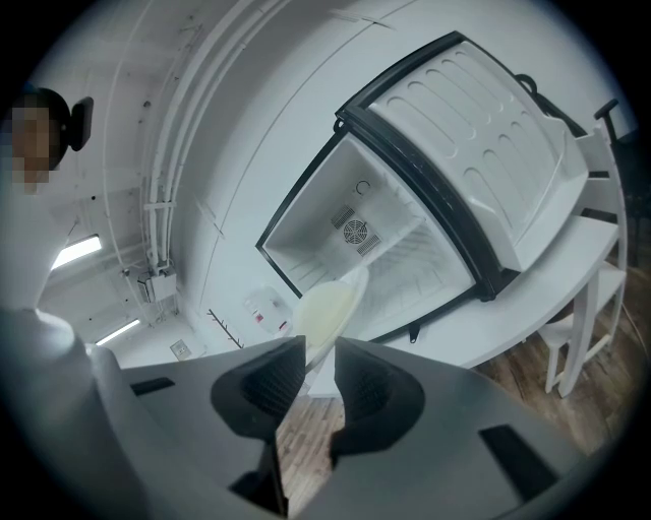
In this image, which is closer: pixel column 297, row 341 or pixel column 218, row 240? Answer in JSON.
Answer:
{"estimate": "pixel column 297, row 341"}
How far back from the lens is pixel column 192, row 233, in centimeters? Answer in JSON.
Answer:
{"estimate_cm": 177.1}
Guess how far pixel column 425, row 257 is from the lens. In centimeters, please. Answer in JSON.
Answer:
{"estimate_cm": 45.0}
which is nearer, pixel column 192, row 307 or pixel column 390, row 132
Answer in JSON.
Answer:
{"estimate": "pixel column 390, row 132"}
how far away is pixel column 218, row 240 from pixel column 425, row 257
In centimeters, please. Answer in JSON.
Answer:
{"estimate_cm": 190.8}
What's the depth to pixel column 240, row 180, in centimeters? Answer in JSON.
Answer:
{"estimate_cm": 119.4}
Any idea how far pixel column 390, row 132 is from pixel column 192, row 233, in centimeters? Answer in JSON.
Answer:
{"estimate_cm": 249.5}
How far is it from pixel column 297, row 341 over to pixel column 240, row 180, in centimeters? Answer in JSON.
Answer:
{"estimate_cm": 152.1}
